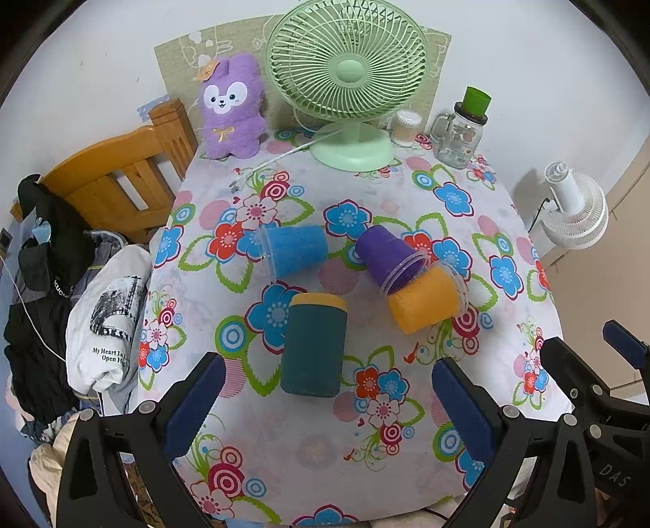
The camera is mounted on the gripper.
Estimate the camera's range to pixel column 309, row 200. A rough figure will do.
40 centimetres from the camera.
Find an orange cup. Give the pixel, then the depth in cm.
column 426, row 303, 27 centimetres
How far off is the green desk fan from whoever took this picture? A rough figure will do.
It's about 23 centimetres away.
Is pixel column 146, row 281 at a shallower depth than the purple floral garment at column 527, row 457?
I can't see the purple floral garment here.
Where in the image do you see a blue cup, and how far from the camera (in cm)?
column 296, row 250, 30 centimetres
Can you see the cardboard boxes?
No
